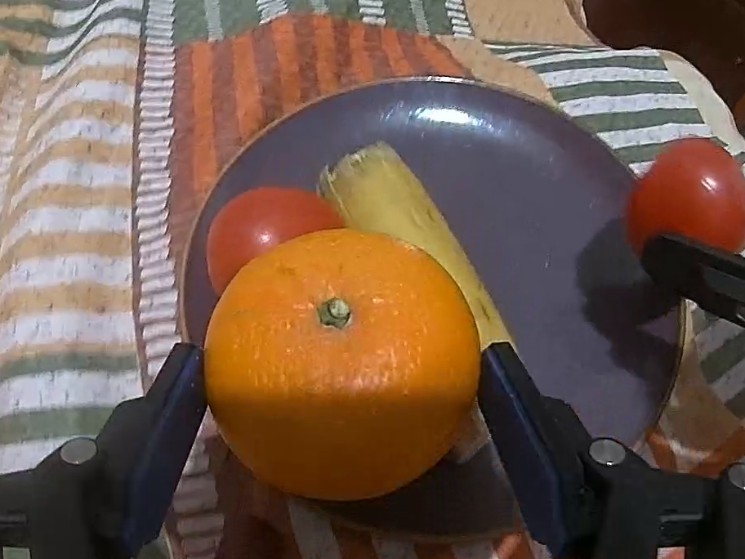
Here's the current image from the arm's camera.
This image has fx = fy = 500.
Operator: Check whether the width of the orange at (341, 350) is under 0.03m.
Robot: No.
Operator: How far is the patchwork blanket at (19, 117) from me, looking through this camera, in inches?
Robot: Close to 9.3in.
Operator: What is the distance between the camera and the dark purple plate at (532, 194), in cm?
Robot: The depth is 21.0cm.
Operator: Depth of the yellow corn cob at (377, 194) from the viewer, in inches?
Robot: Approximately 6.8in.
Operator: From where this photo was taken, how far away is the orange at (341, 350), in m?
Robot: Somewhere near 0.097m.
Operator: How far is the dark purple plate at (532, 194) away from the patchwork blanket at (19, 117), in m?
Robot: Close to 0.272m.
